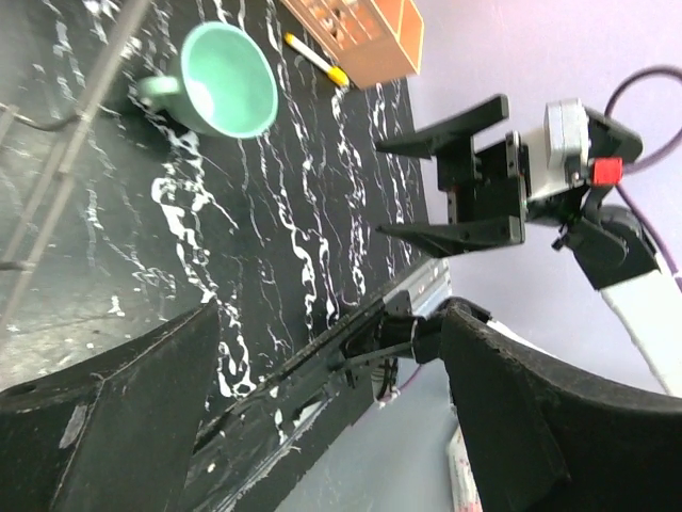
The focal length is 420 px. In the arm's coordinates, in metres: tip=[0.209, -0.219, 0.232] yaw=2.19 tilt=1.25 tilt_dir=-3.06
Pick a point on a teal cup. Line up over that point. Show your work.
Teal cup: at (216, 90)
Going straight down, the gripper lands at: (52, 301)
Offset right in the image ≈ 0.113 m
Offset up in the image ≈ 0.185 m
Image right, in the arm's axes = (cos(yaw), sin(yaw)) = (cos(2.19), sin(2.19)) = (-0.580, 0.814)
Image up, in the arm's axes = (-sin(yaw), cos(yaw)) = (-0.814, -0.580)
Move = offset right × image right + offset up × image up = 0.113 × (-0.580, 0.814) + 0.185 × (-0.814, -0.580) = (-0.216, -0.015) m
Target = tip + move = (0.209, -0.219) + (-0.216, -0.015) = (-0.007, -0.234) m
Length of the move = √((-0.216)² + (-0.015)²) = 0.217 m
Already lined up (within 0.02 m)? 0.217 ≥ 0.02, so no
